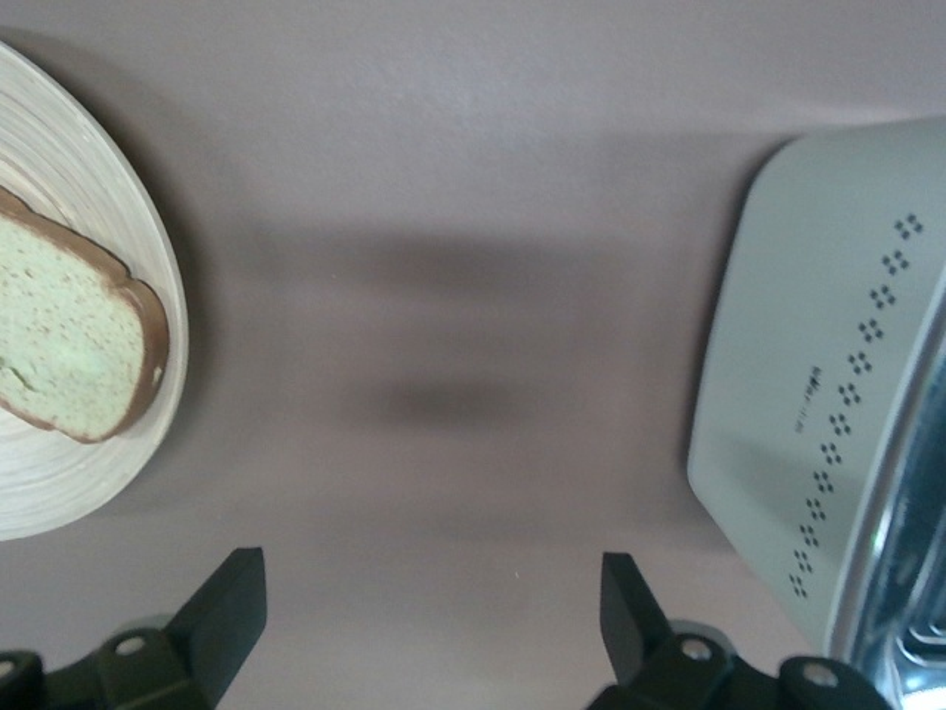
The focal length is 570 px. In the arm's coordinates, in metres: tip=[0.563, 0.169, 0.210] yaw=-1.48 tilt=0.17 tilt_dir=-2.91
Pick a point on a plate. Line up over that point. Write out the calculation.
Plate: at (61, 161)
Where the gripper would land: (447, 359)
Offset right in the picture ≈ -0.199 m
Offset up in the picture ≈ 0.122 m
Picture right, in the arm's axes = (cos(yaw), sin(yaw)) = (cos(-1.48), sin(-1.48)) = (0.091, -0.996)
Picture up, in the arm's axes = (-sin(yaw), cos(yaw)) = (0.996, 0.091)
Move = offset right * picture right + offset up * picture up = -0.199 * (0.091, -0.996) + 0.122 * (0.996, 0.091) = (0.103, 0.209) m
Target = tip + move = (0.563, 0.169) + (0.103, 0.209) = (0.666, 0.378) m
Length of the move = sqrt(0.103^2 + 0.209^2) = 0.233 m
Already lined up (within 0.02 m)? 0.233 >= 0.02, so no
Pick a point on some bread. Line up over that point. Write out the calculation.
Bread: at (83, 329)
Where the gripper would land: (447, 359)
Offset right in the picture ≈ -0.198 m
Offset up in the picture ≈ 0.035 m
Picture right, in the arm's axes = (cos(yaw), sin(yaw)) = (cos(-1.48), sin(-1.48)) = (0.091, -0.996)
Picture up, in the arm's axes = (-sin(yaw), cos(yaw)) = (0.996, 0.091)
Move = offset right * picture right + offset up * picture up = -0.198 * (0.091, -0.996) + 0.035 * (0.996, 0.091) = (0.017, 0.200) m
Target = tip + move = (0.563, 0.169) + (0.017, 0.200) = (0.580, 0.369) m
Length of the move = sqrt(0.017^2 + 0.200^2) = 0.201 m
Already lined up (within 0.02 m)? 0.201 >= 0.02, so no
